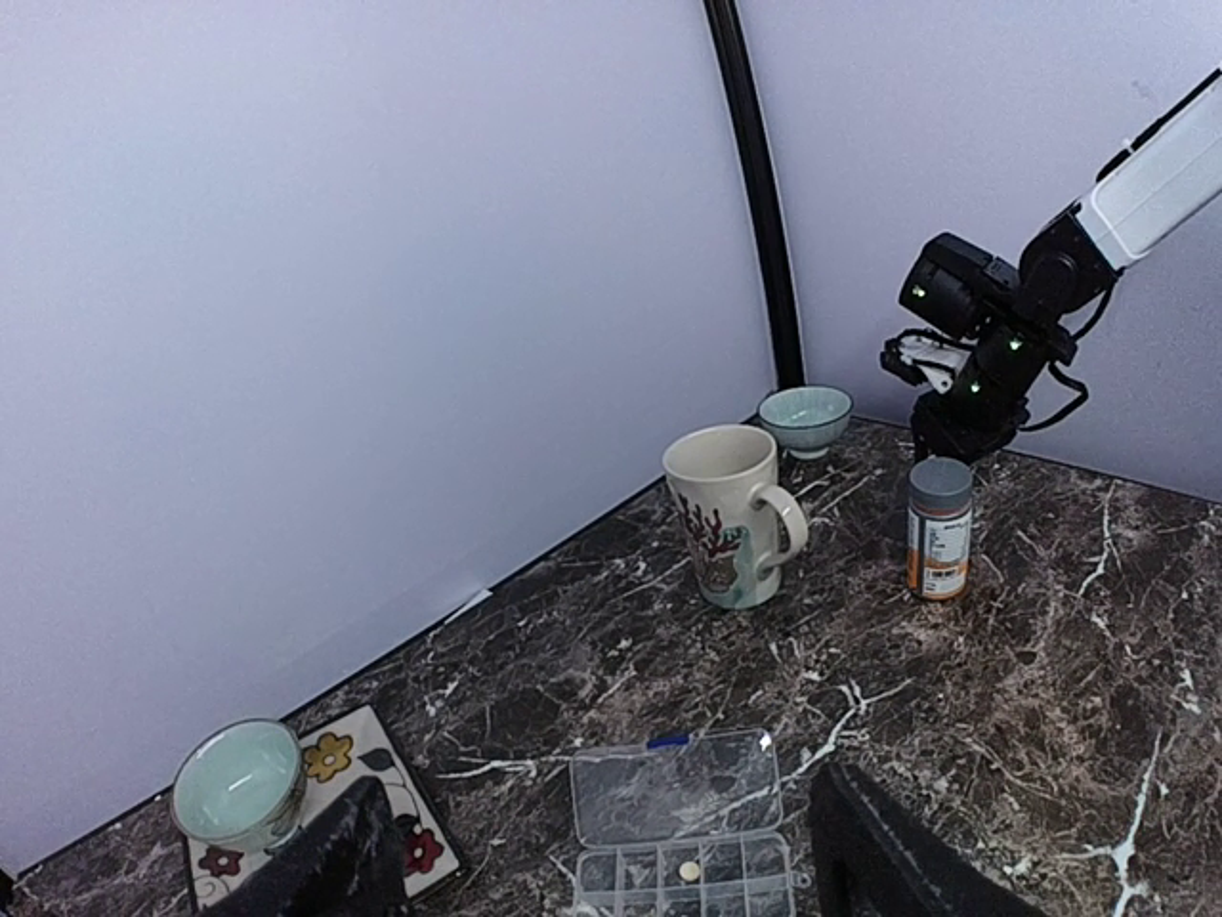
**Sorting detections by x descending, would the small bottle at 940,482 come after or before an object sitting exactly at the image centre?**
before

**Sweeping your eyes left to right across the picture, which one do you see second, the coral-patterned mug or the small bottle at 940,482?**
the small bottle

